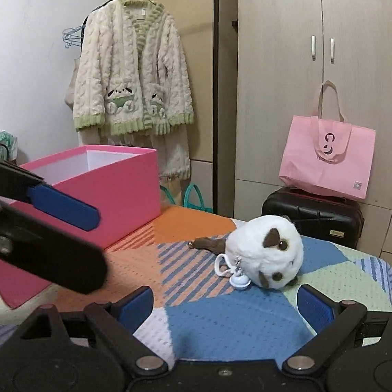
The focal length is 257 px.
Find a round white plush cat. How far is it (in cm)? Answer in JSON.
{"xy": [269, 252], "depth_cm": 23.1}
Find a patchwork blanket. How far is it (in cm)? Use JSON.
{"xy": [227, 323], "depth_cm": 21.9}
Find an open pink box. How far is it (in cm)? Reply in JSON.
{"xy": [117, 186], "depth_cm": 31.6}
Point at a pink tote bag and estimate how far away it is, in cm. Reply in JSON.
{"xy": [326, 162], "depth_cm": 79.7}
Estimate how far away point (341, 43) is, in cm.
68.1
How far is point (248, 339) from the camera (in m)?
0.202
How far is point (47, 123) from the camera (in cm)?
113.1
